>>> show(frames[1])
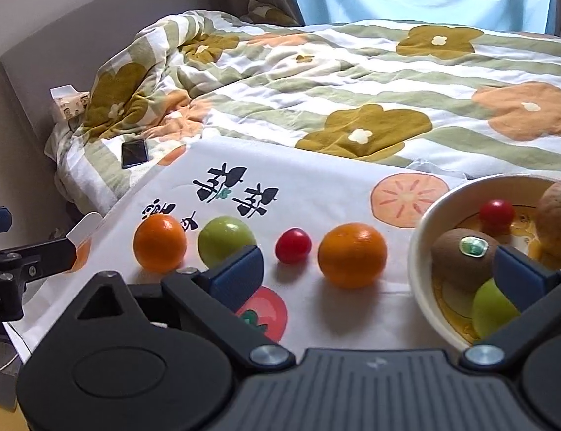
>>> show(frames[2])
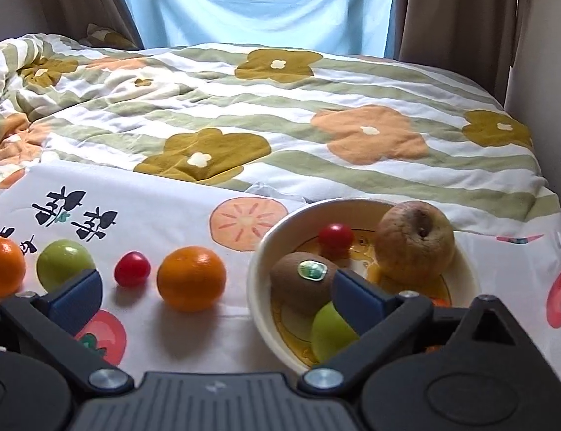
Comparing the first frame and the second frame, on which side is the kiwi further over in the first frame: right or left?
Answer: right
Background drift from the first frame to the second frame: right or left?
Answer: left
